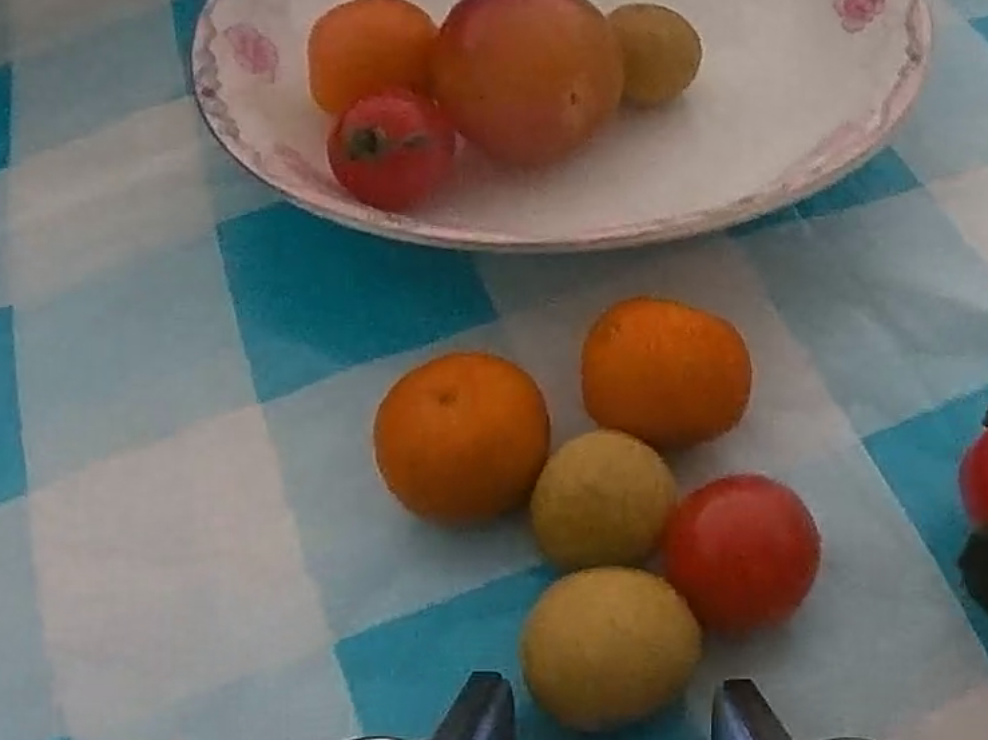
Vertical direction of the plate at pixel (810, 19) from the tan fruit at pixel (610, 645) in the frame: up
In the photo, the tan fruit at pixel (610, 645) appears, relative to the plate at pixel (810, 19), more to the left.
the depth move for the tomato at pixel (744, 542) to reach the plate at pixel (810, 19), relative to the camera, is farther
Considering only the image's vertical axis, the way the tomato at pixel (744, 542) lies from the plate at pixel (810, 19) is down.
